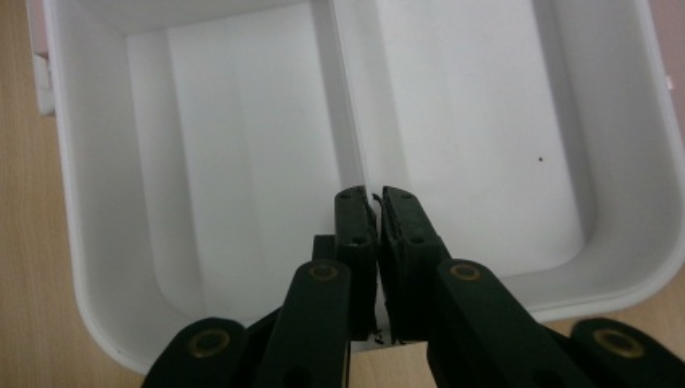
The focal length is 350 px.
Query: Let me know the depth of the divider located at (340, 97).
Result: It's 18.3 centimetres away.
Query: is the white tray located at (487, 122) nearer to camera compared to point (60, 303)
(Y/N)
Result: Y
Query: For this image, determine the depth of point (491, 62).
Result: It's roughly 18.2 centimetres from the lens.
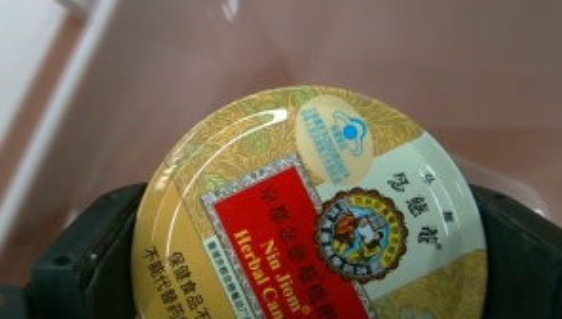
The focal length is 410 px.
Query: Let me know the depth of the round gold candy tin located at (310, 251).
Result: It's 7.6 centimetres away.
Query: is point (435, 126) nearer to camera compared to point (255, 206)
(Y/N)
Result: N
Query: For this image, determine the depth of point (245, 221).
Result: It's roughly 7.5 centimetres from the lens.
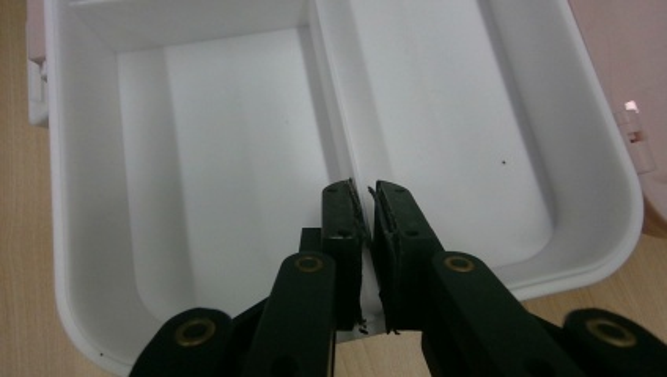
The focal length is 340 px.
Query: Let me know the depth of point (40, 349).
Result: It's 19.9 centimetres away.
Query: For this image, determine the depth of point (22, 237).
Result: It's roughly 21.3 centimetres from the lens.
